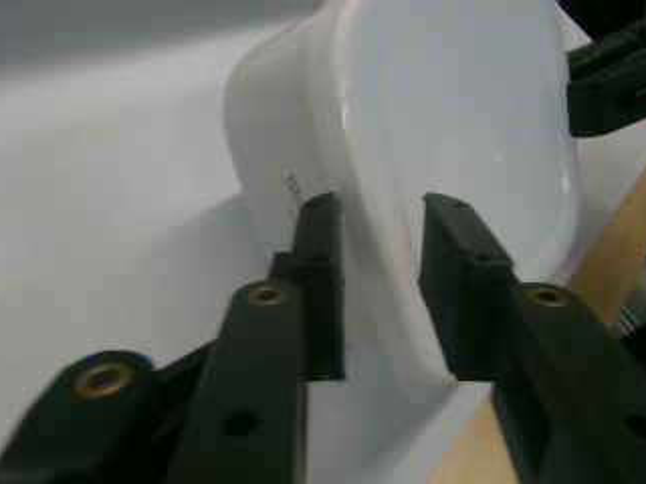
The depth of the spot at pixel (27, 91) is 17.4 centimeters.
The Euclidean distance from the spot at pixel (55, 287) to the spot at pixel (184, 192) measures 5.7 centimeters.
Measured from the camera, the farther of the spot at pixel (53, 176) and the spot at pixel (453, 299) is the spot at pixel (53, 176).
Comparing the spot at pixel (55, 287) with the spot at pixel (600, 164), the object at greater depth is the spot at pixel (600, 164).
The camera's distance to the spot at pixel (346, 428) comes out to 15.9 centimeters.
